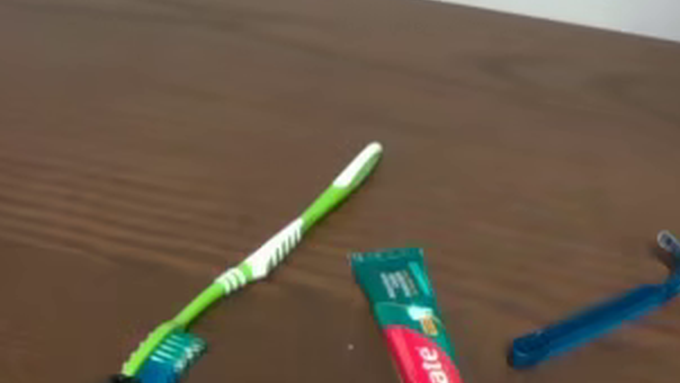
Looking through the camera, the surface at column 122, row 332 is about 31.8 cm away.
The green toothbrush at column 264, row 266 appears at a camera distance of 33.7 cm.
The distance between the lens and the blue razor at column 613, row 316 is 31.4 cm.
